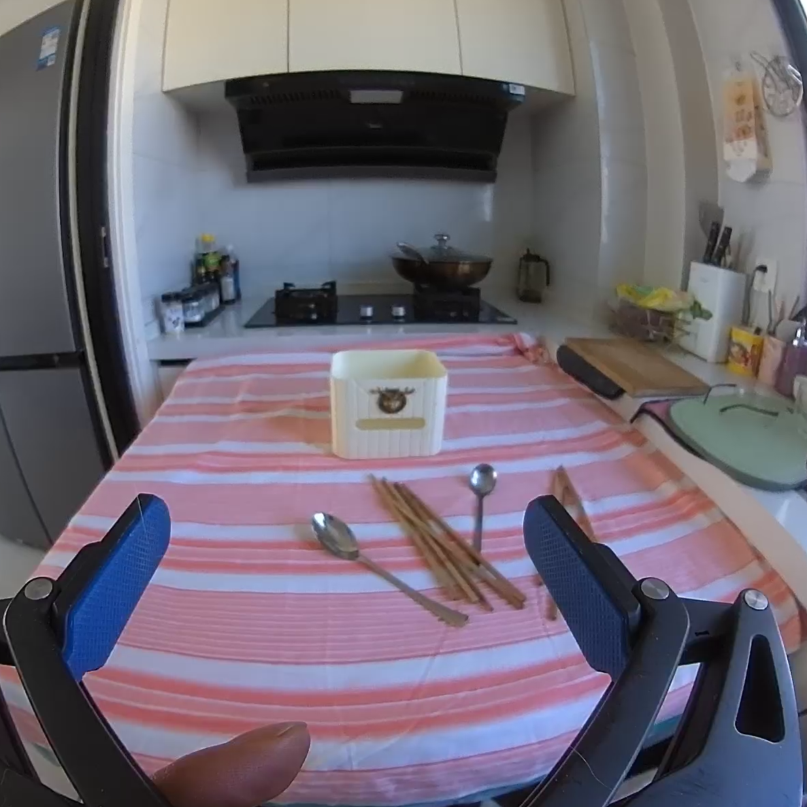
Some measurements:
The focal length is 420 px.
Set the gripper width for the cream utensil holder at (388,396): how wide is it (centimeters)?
15.5 cm wide.
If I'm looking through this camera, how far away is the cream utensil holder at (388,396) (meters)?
The cream utensil holder at (388,396) sits about 0.553 m away.
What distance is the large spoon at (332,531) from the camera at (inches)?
It's roughly 16.7 in from the lens.
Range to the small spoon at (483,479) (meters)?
Roughly 0.507 m.
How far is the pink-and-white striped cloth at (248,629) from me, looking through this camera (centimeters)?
About 31.8 cm from the camera.
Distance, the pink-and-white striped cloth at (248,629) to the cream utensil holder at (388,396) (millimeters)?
Approximately 339 mm.
